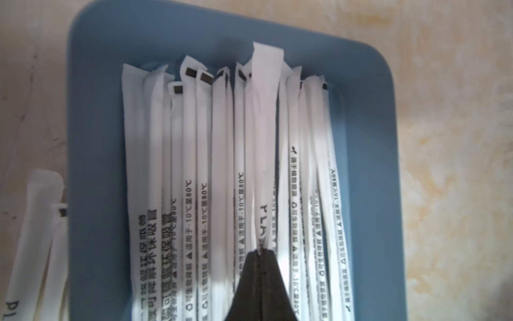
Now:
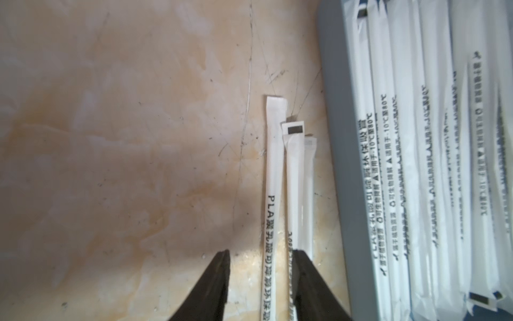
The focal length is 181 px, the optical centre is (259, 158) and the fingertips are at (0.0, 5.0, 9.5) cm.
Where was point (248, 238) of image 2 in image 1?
out of view
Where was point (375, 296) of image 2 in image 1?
out of view
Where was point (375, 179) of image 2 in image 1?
[172, 275]
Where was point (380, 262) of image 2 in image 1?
out of view
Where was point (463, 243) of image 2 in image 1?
out of view
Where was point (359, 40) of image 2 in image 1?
[166, 117]
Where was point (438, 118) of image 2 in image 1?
[255, 209]
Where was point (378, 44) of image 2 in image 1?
[188, 124]
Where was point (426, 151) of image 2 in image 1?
[239, 243]
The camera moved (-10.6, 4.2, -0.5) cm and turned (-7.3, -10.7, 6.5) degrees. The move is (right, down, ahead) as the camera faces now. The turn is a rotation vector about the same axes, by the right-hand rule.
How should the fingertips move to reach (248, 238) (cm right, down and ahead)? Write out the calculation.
Same point in image 1: out of view, so can't triangulate
Depth ~ 12.7 cm
Right of the camera ~ -0.7 cm
Down from the camera ~ 5.2 cm
From the fingertips = (right, down, depth) - fingertips = (-0.7, 5.2, 12.7) - (0.0, 5.0, 9.5) = (-0.7, 0.2, 3.2) cm
Between the fingers? no
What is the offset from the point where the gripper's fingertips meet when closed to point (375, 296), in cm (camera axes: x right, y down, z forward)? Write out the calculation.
Same point in image 1: out of view, so can't triangulate
Depth ~ 9.9 cm
Right of the camera ~ 6.4 cm
Down from the camera ~ 7.0 cm
From the fingertips = (right, down, depth) - fingertips = (6.4, 7.0, 9.9) - (0.0, 5.0, 9.5) = (6.4, 2.0, 0.4) cm
Between the fingers? no
